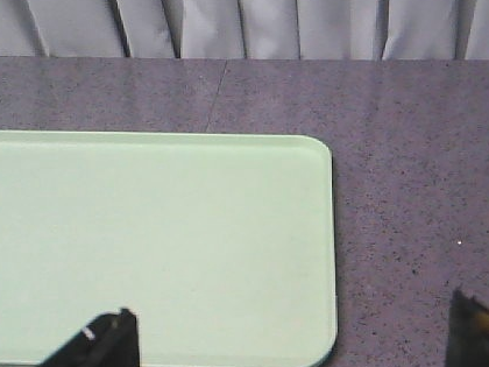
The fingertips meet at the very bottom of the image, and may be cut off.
Q1. To center the gripper on the light-green tray at 42,232, go left or right?
A1. Left

Q2. Question for the scene: gripper goes 20 cm ahead in its facing direction — is the light-green tray at 42,232 still beyond it?
A2. Yes

